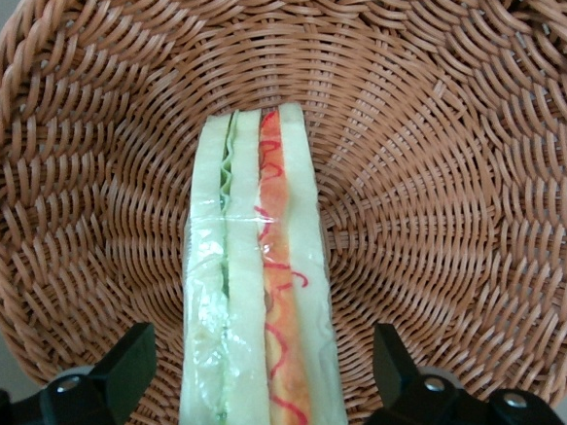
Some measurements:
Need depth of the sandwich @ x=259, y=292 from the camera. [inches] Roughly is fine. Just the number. 5
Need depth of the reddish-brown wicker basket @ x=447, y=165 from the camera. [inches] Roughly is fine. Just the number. 8
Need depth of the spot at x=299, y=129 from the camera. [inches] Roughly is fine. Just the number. 6
